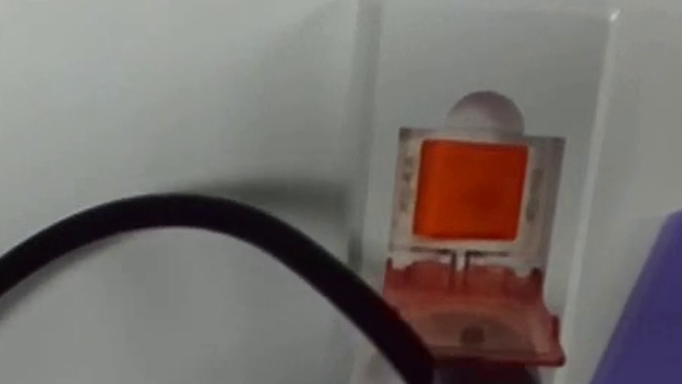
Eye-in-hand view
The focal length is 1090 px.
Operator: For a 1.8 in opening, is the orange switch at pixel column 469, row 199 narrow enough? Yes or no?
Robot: Yes
